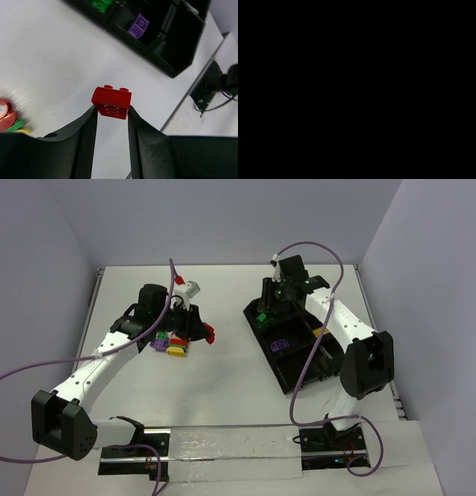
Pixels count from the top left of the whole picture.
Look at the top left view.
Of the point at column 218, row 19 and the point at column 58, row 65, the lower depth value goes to the point at column 58, row 65.
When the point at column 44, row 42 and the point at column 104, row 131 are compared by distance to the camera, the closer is the point at column 44, row 42.
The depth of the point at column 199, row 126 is 0.513 meters.
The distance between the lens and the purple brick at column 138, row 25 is 0.362 meters.
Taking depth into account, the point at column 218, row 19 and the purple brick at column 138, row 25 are 0.465 meters apart.
